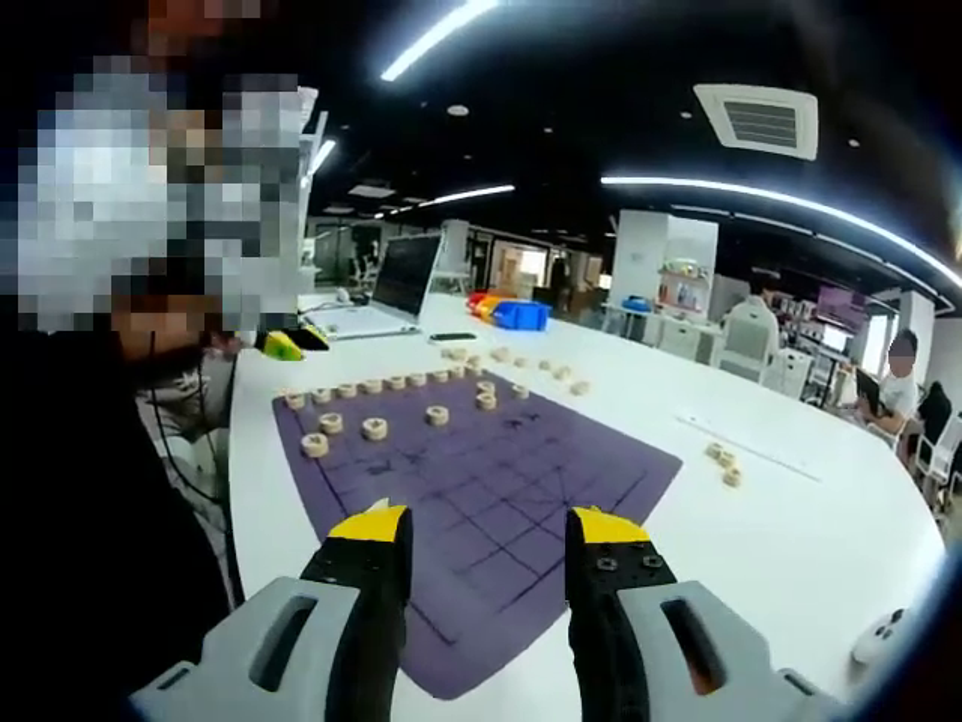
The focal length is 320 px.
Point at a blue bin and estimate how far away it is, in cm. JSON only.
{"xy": [513, 315], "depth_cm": 98.7}
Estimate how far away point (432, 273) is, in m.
0.773
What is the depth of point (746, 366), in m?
1.945
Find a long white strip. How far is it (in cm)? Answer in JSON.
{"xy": [732, 188], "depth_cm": 250.8}
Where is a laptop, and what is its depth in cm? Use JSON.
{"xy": [402, 285], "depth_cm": 87.4}
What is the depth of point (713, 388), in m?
0.637
